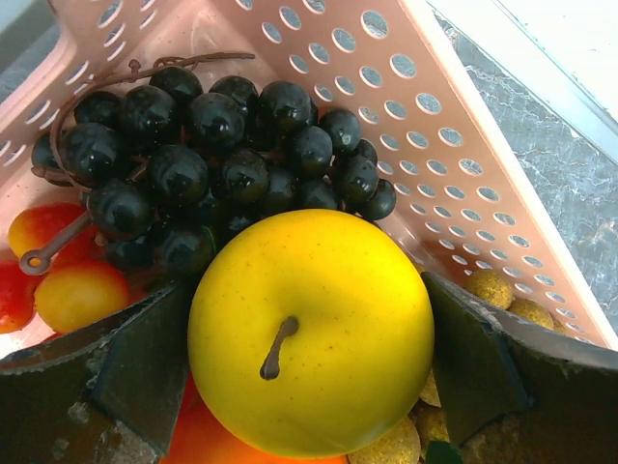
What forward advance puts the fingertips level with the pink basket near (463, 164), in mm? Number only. 24
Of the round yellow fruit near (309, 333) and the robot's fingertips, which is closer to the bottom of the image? the round yellow fruit near (309, 333)
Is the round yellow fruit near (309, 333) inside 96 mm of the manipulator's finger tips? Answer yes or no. yes
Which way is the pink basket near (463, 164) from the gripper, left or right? right
